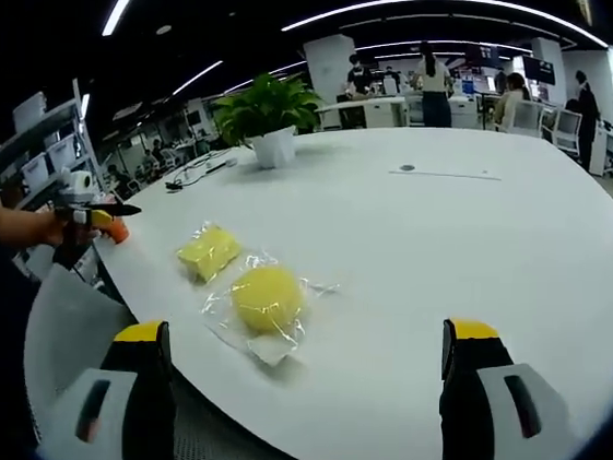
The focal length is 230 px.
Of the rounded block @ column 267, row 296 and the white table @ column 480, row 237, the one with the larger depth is the white table.
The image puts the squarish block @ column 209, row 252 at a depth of 33.7 cm.
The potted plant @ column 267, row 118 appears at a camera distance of 66.6 cm.
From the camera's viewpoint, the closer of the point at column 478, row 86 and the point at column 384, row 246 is the point at column 384, row 246.
